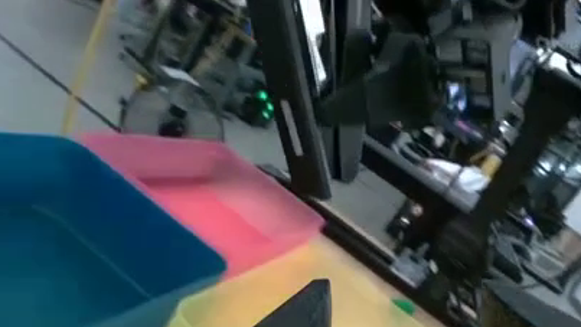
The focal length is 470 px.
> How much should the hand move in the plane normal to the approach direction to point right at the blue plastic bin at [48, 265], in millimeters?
It's 245 millimeters to the left and 101 millimeters down in the gripper's frame.
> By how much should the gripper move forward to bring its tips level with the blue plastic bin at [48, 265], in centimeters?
21.7 centimeters forward.
